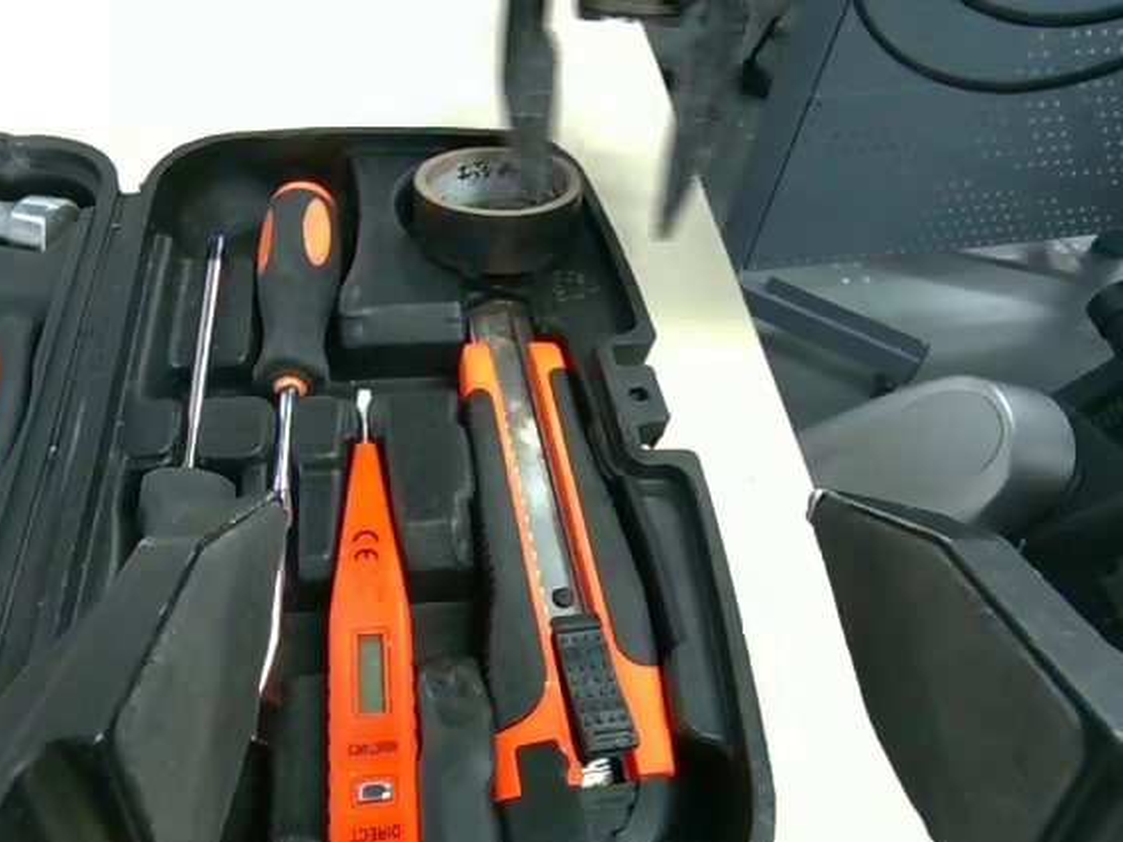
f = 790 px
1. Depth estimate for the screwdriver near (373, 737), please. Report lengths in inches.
roughly 5.9in
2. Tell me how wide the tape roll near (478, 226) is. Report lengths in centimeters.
roughly 4.9cm
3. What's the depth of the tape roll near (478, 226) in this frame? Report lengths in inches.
roughly 8.8in
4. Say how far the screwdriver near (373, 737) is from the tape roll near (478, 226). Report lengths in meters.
roughly 0.145m
